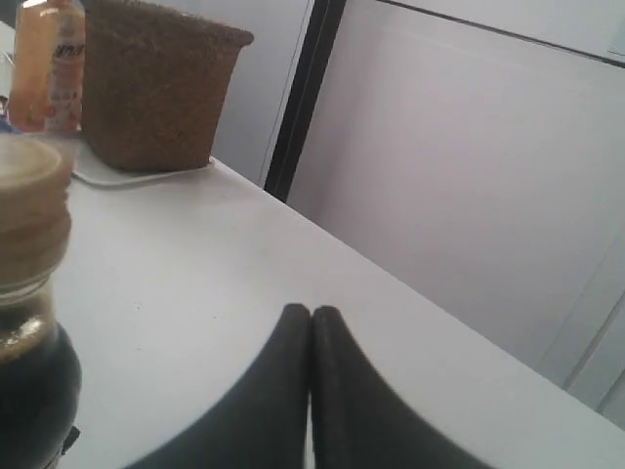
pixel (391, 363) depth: 514 mm.
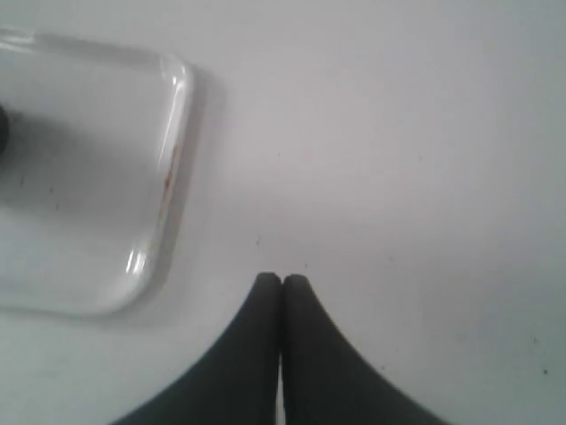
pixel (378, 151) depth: 320 mm.
